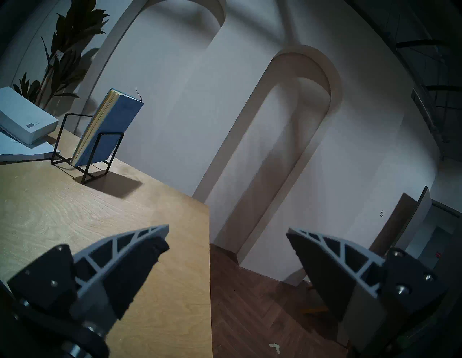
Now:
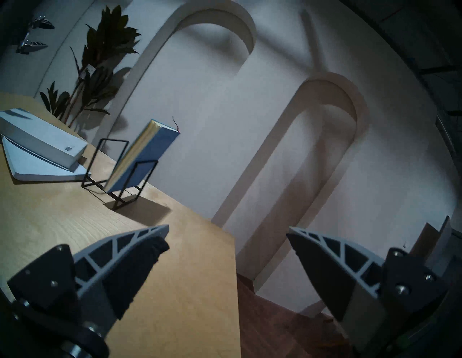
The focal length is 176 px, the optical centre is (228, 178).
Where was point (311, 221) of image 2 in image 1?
[287, 194]
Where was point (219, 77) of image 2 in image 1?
[190, 52]
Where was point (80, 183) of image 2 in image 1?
[49, 161]
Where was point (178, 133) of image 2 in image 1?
[141, 103]
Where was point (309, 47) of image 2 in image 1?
[282, 20]
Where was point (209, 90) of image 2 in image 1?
[180, 66]
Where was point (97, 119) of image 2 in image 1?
[66, 105]
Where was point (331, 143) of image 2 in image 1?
[305, 117]
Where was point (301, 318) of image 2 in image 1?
[285, 286]
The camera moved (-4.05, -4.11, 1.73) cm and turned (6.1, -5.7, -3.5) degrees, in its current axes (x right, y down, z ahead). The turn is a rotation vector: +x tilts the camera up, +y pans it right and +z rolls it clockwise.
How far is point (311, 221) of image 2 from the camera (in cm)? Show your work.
Match in image 1: (287, 194)
Lens distortion: small
Corrected for the turn = (287, 194) rotated by (-6.1, 5.7, 3.5) degrees = (307, 219)
Disparity in x = 307 - 311 = -4 px, too small to triangulate
Depth ≈ 157.8 cm
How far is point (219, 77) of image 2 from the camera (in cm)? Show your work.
Match in image 1: (190, 52)
Lens distortion: too large to triangulate
Depth ≈ 155.4 cm
